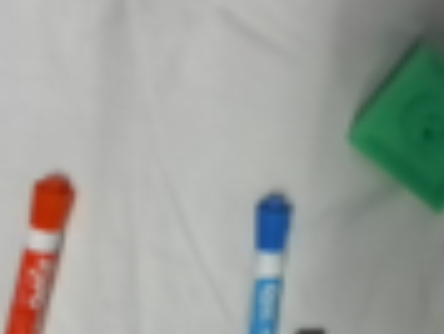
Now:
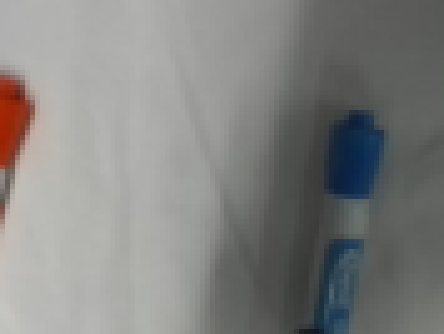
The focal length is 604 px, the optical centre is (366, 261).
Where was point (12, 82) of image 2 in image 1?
[62, 179]
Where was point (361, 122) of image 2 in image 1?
[273, 206]
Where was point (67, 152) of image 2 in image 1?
[96, 220]
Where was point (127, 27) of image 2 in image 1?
[128, 147]
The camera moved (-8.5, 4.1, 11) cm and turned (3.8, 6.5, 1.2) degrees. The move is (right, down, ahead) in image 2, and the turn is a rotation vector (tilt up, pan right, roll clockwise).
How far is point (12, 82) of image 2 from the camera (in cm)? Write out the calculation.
In image 1: (62, 179)
Lens distortion: small
Corrected for the turn = (62, 179) rotated by (-3.8, -6.5, -1.2) degrees = (-28, 223)
Disparity in y = 223 - 82 = 141 px
Pixels from centre = 223 - 261 = -38 px
Depth = (focal length × move down - pixels from centre × move ahead) / disparity = (604 × 4.1 - (-38) × 11) / 141 = (2476.4 - (-418)) / 141 = 2894.4 / 141 = 20.5 cm
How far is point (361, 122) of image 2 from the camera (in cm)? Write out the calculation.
In image 1: (273, 206)
Lens distortion: small
Corrected for the turn = (273, 206) rotated by (-3.8, -6.5, -1.2) degrees = (201, 248)
Disparity in x = 201 - 361 = -160 px
Pixels from centre = 201 - 366 = -165 px
Depth = (focal length × move right - pixels from centre × move ahead) / disparity = (604 × (-8.5) - (-165) × 11) / (-160) = (-5134 - (-1815)) / (-160) = -3319 / (-160) = 20.7 cm
